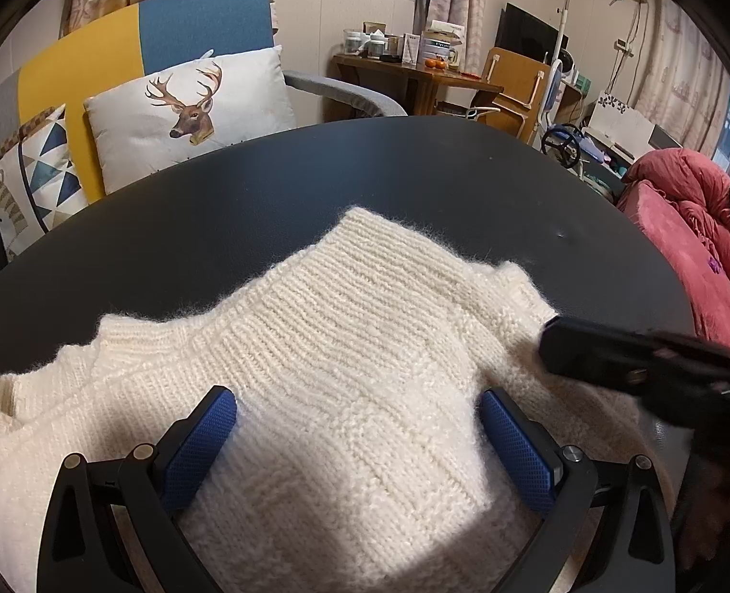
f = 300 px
Query: Check whether the distance from the camera to the point at (543, 381) is below 3 inches. Return a boolean.
Result: false
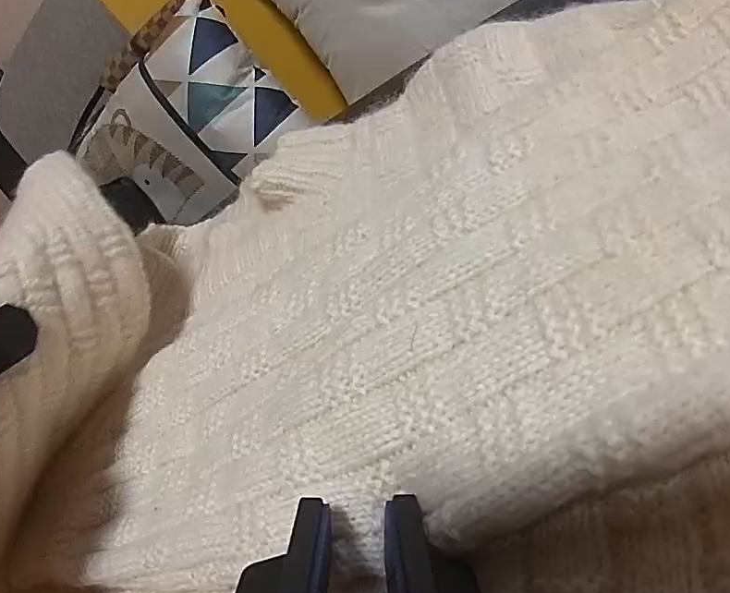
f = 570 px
Query: Check whether the distance from the camera to the point at (632, 176) is below 2.1 inches. Return a boolean.
Result: false
